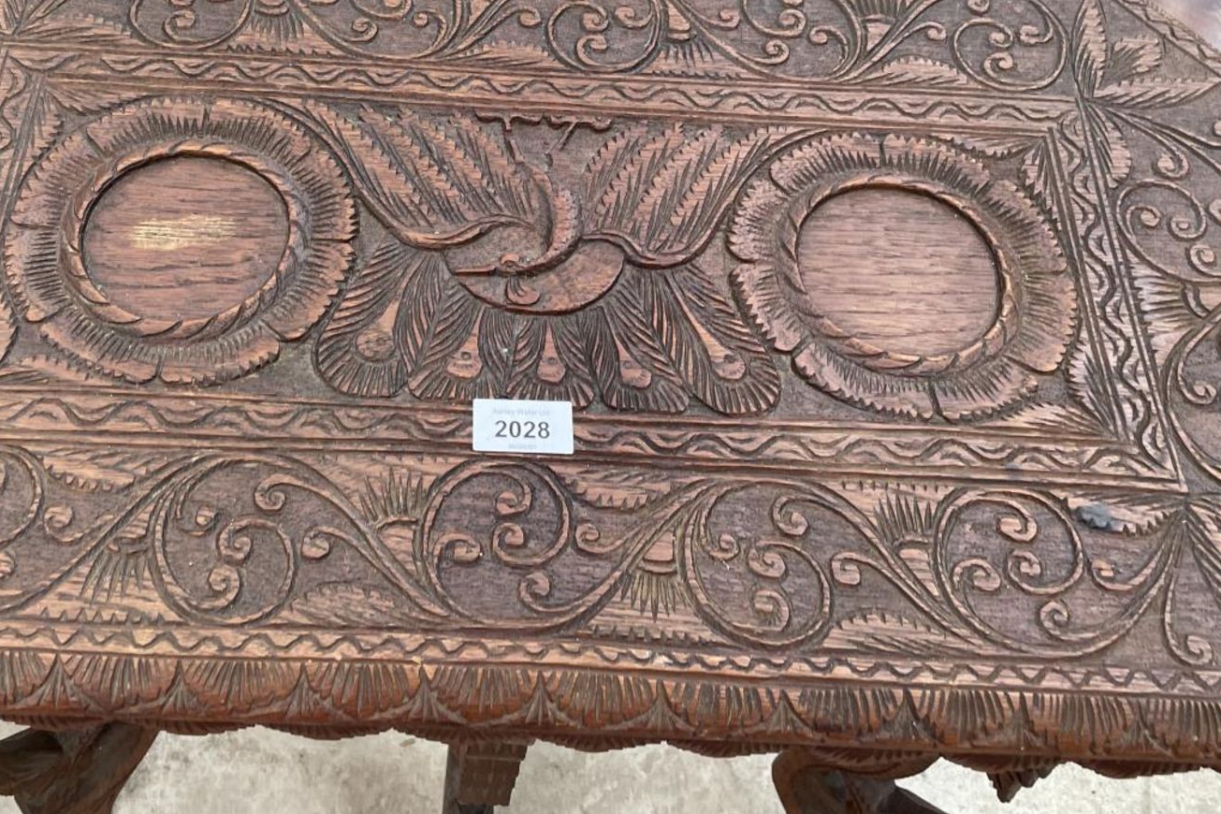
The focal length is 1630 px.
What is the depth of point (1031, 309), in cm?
68.6
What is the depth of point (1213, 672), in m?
0.62
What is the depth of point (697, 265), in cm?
69.3
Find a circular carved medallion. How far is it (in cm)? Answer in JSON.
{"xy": [181, 239], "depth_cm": 69.5}
